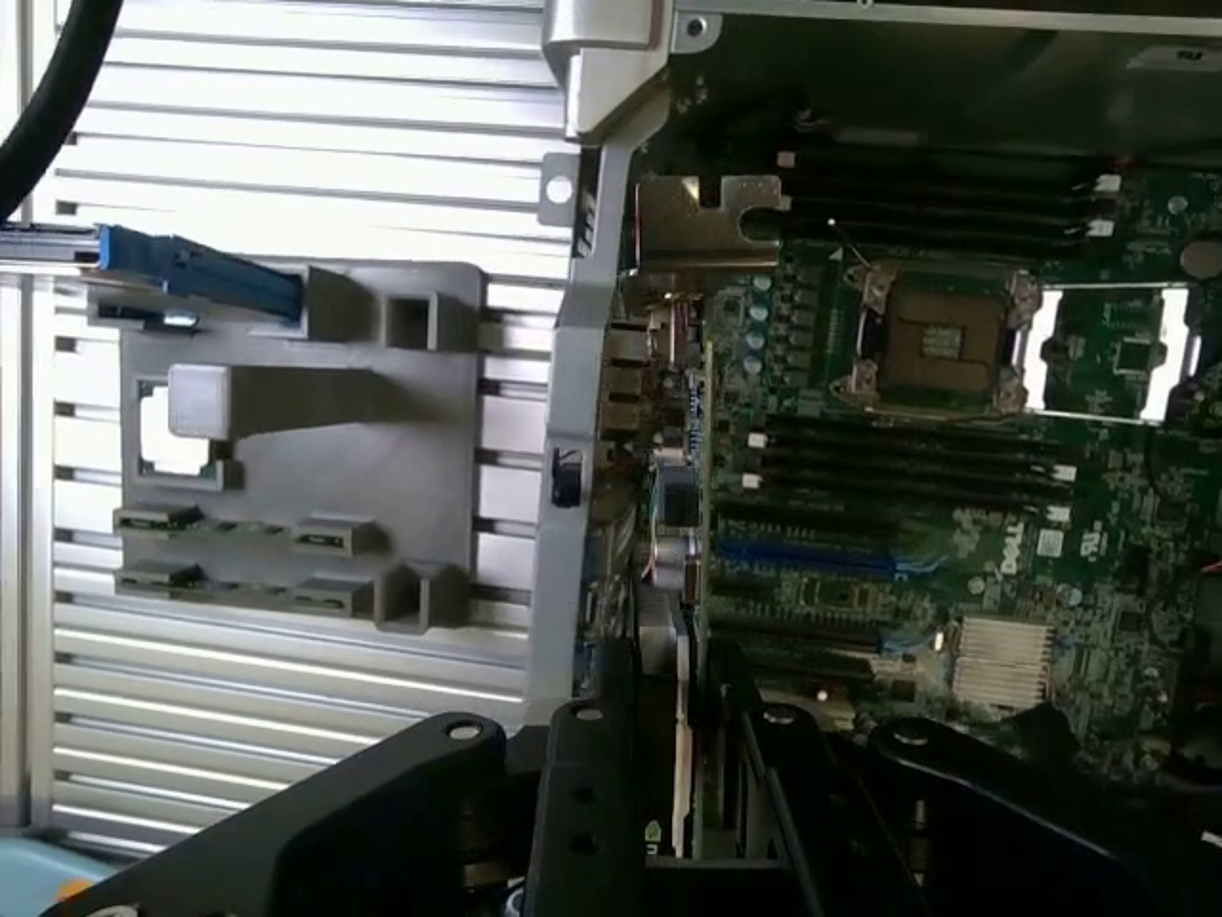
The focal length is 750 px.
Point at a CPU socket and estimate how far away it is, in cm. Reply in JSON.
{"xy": [940, 329], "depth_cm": 36.9}
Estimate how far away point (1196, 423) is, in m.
0.359
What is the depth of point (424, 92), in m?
0.412
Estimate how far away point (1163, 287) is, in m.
0.315
